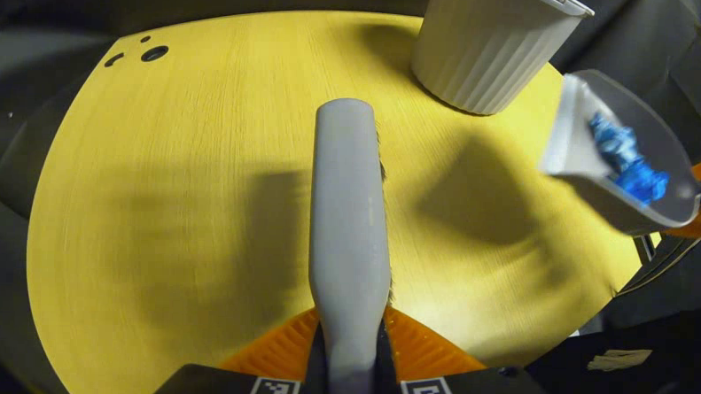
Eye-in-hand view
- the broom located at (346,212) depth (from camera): 12.3 centimeters
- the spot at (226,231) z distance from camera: 22.3 centimeters
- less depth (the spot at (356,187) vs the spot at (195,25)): The spot at (356,187)
